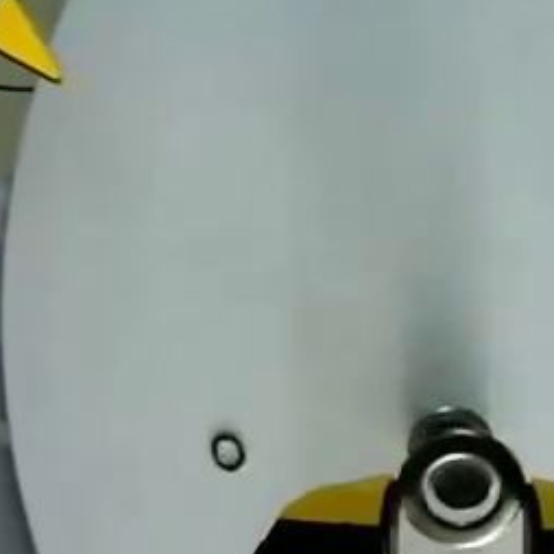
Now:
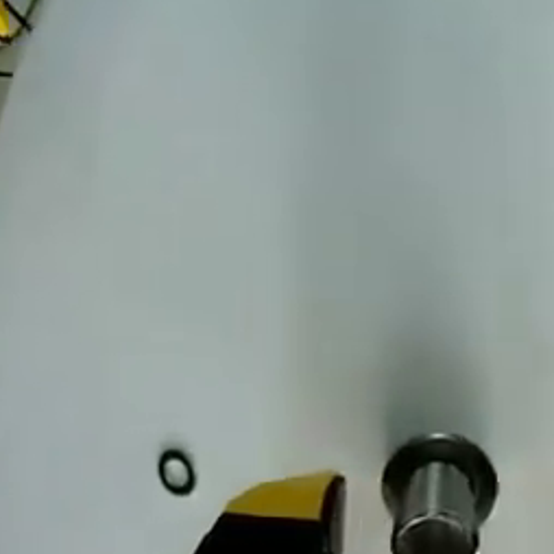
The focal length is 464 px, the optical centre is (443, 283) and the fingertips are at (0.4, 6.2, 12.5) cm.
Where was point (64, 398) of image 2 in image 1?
[111, 393]
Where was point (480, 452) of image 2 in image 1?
[490, 431]
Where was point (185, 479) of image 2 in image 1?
[236, 457]
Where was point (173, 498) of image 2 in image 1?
[225, 474]
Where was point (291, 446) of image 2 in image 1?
[323, 425]
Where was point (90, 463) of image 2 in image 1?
[140, 451]
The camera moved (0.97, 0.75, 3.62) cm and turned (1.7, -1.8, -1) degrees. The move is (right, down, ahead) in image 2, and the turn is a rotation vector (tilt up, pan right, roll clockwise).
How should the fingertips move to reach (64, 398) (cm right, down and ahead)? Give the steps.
In image 1: (111, 393)
Lens distortion: too large to triangulate
Depth by eye ≈ 15.6 cm
Right of the camera ≈ -17.5 cm
Down from the camera ≈ 5.3 cm
From the fingertips = (right, down, depth) - fingertips = (-17.5, 5.3, 15.6) - (0.4, 6.2, 12.5) = (-17.9, -0.9, 3.1) cm
Is that point where the fingertips would close? no
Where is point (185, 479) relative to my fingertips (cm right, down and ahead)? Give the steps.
In image 1: (236, 457)
Lens distortion: too large to triangulate
Depth by eye ≈ 15.0 cm
Right of the camera ≈ -10.1 cm
Down from the camera ≈ 7.7 cm
From the fingertips = (right, down, depth) - fingertips = (-10.1, 7.7, 15.0) - (0.4, 6.2, 12.5) = (-10.5, 1.5, 2.5) cm
Is that point where the fingertips would close? no
